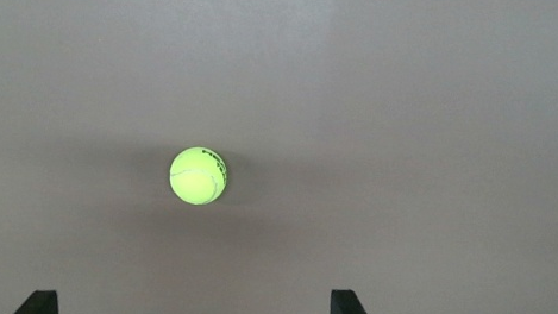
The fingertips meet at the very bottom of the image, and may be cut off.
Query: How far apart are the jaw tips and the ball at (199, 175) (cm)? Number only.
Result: 32.6
